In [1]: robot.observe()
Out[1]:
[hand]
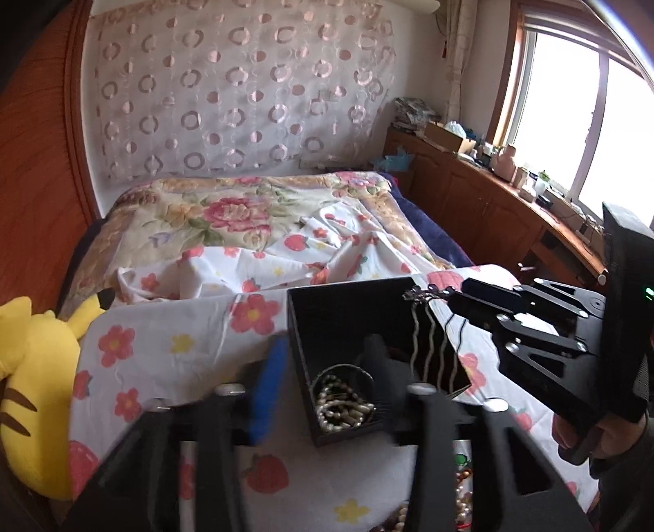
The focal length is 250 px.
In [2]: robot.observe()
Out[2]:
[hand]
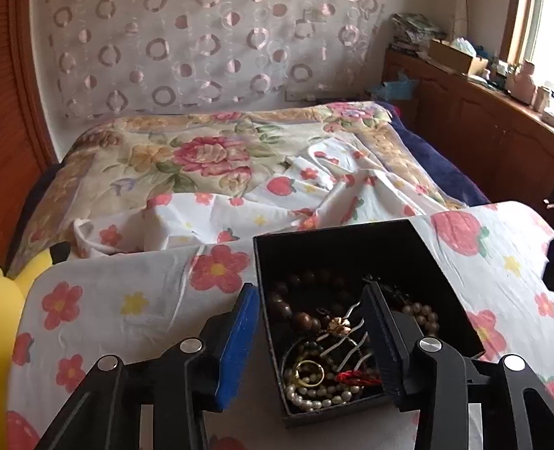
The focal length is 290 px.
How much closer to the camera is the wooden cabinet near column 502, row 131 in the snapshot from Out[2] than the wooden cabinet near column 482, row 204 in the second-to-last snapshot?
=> 18.6 cm
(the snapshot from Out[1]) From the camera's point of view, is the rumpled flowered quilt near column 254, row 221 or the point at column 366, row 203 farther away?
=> The point at column 366, row 203
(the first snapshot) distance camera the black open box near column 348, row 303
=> 24.4 cm
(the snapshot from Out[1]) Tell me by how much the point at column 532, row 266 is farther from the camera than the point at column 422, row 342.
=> 77.8 cm
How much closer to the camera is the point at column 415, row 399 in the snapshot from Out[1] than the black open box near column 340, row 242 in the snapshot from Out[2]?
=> 15.1 cm
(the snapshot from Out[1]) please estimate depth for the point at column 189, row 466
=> 13.7 cm
